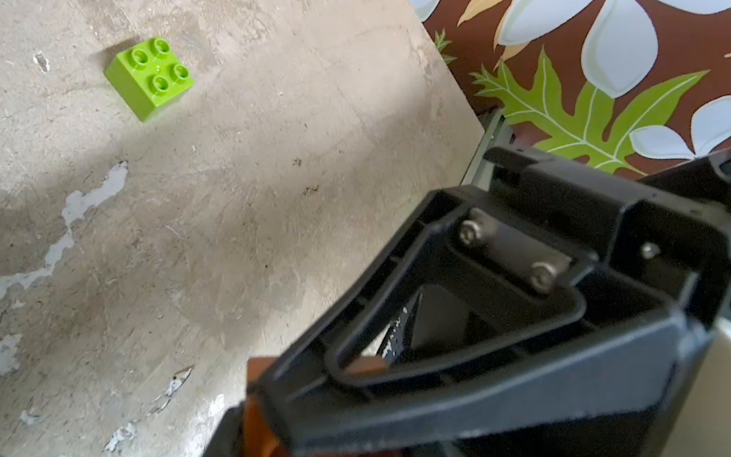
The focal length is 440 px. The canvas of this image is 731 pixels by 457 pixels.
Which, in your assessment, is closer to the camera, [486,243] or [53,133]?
[486,243]

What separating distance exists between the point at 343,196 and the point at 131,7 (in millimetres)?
186

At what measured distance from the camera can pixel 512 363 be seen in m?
0.090

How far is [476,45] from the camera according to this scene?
0.596 metres

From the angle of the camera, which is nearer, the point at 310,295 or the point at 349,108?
the point at 310,295

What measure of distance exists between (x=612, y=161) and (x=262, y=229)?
517mm

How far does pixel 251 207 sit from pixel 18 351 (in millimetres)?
136

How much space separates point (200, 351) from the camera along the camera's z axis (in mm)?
228

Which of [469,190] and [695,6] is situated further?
[695,6]

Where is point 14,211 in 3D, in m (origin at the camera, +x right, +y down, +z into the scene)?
(-0.152, -0.007, 0.180)

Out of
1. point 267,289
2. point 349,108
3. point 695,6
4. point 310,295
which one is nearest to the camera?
point 267,289

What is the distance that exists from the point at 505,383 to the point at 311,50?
329 millimetres

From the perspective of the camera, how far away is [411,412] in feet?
0.269

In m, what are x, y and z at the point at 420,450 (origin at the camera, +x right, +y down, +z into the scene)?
(0.010, 0.037, 0.086)

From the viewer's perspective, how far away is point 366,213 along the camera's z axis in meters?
0.357

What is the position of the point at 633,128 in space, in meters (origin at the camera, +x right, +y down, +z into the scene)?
(0.331, -0.120, 0.577)

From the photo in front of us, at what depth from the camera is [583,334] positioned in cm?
9.5

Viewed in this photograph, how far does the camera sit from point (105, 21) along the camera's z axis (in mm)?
230

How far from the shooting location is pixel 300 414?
0.079 metres

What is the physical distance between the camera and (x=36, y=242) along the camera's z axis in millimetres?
183

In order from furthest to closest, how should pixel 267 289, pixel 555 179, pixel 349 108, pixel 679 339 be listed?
pixel 349 108 → pixel 267 289 → pixel 555 179 → pixel 679 339

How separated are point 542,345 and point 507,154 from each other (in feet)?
0.197

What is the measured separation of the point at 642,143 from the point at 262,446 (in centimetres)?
63.2
